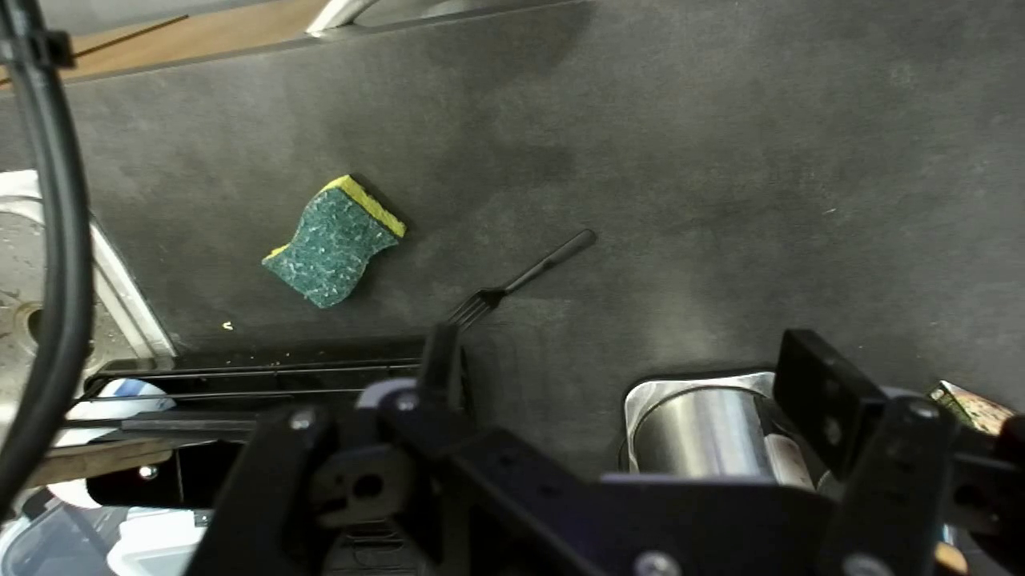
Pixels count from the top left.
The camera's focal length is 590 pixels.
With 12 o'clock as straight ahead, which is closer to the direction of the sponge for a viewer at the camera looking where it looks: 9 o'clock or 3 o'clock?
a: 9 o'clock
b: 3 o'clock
a: 9 o'clock

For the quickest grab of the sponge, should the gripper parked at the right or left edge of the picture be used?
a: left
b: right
a: left

